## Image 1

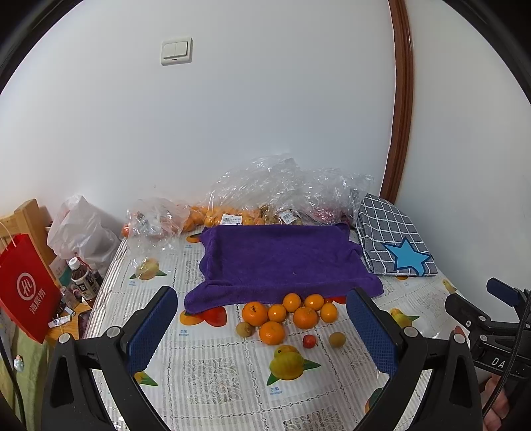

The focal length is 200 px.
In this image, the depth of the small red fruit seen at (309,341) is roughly 276 mm.
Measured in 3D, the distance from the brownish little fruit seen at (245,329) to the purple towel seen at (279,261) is 191 mm.
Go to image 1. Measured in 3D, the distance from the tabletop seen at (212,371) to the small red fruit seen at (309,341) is 153 mm.
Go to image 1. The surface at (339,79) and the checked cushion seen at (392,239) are 537 mm apart.
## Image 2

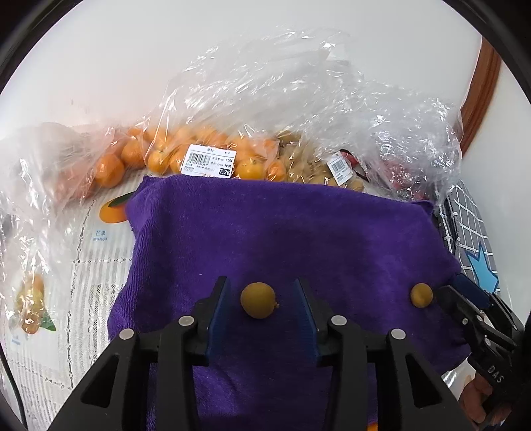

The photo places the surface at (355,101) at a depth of 218 mm.
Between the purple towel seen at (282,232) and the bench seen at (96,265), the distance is 176 mm.
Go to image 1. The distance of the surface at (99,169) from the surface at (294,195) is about 639 mm.
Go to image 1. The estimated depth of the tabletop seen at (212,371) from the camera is 236 mm.
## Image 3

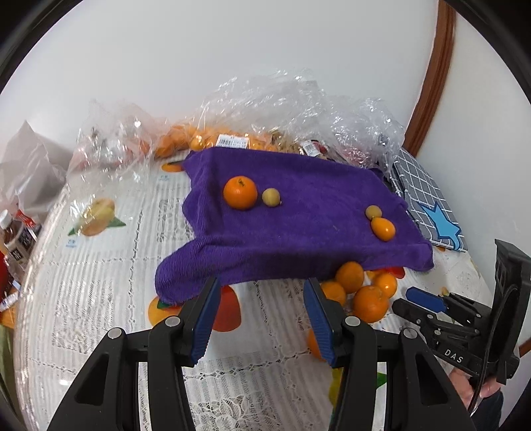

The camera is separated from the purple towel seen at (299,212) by 275 mm.
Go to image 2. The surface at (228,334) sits 126 mm from the camera.
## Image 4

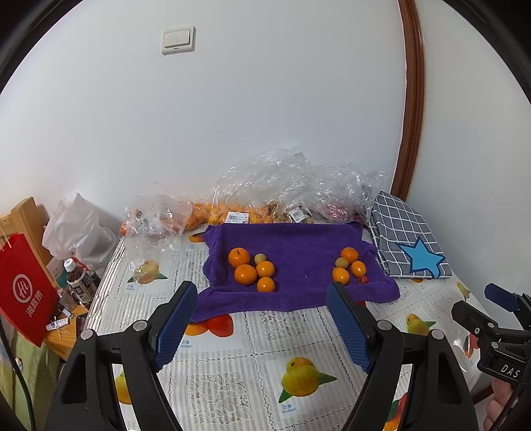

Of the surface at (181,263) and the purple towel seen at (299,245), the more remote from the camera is the purple towel seen at (299,245).
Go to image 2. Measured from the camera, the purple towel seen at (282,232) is 187 mm away.
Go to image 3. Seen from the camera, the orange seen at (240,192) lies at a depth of 234 mm.
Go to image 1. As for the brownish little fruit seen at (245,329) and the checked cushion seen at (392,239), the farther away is the checked cushion.
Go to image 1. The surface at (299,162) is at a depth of 636 mm.
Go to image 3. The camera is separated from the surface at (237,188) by 234 mm.
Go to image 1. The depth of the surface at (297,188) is 590 mm.
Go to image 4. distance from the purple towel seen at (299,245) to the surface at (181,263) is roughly 265 mm
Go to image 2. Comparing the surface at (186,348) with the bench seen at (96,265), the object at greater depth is the bench seen at (96,265).
